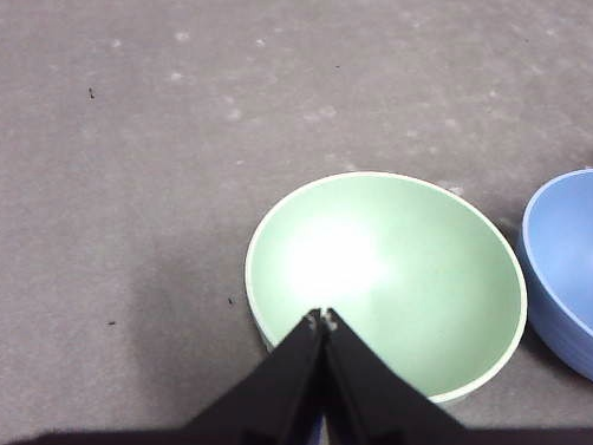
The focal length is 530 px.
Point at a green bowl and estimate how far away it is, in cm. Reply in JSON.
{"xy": [388, 249], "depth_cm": 36.3}
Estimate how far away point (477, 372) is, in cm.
25.7
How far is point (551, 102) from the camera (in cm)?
54.0
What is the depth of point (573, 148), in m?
0.492
